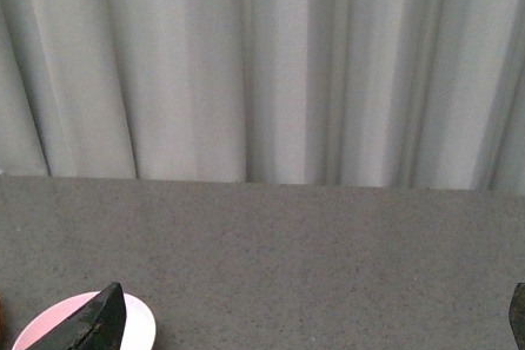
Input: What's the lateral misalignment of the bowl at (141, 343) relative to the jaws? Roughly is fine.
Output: Roughly 13 cm left.
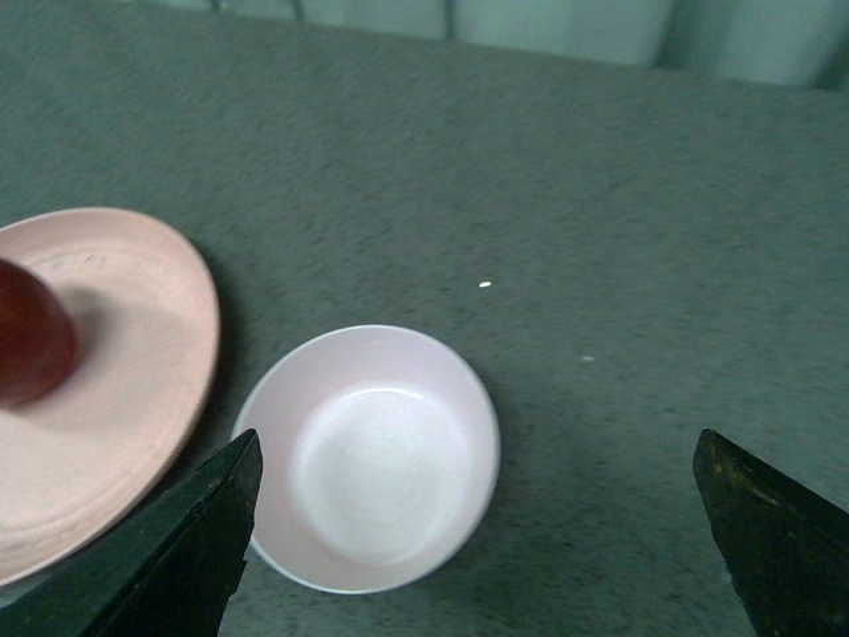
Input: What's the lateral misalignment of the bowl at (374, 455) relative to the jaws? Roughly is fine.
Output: Roughly 3 cm left.
